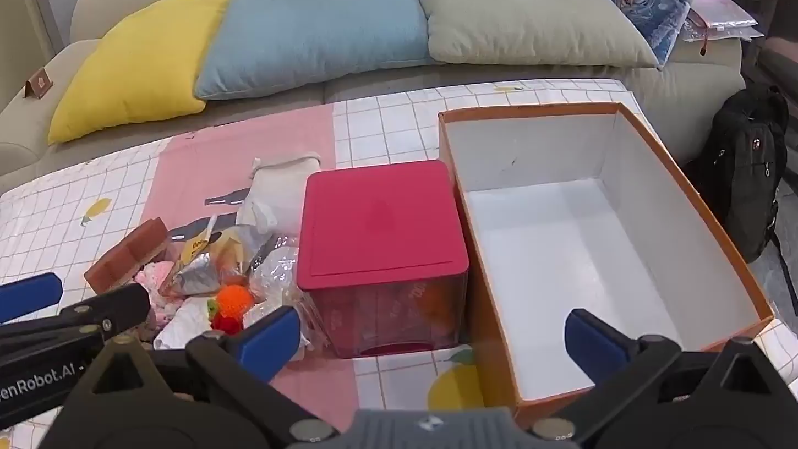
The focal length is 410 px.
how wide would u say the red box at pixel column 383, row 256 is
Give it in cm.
Just about 11.7 centimeters.

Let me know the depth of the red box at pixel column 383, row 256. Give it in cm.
The camera is 27.9 centimeters from the red box at pixel column 383, row 256.

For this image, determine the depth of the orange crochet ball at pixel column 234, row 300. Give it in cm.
Around 33.1 centimeters.

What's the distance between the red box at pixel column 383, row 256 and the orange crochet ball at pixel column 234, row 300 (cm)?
The distance is about 16.1 centimeters.

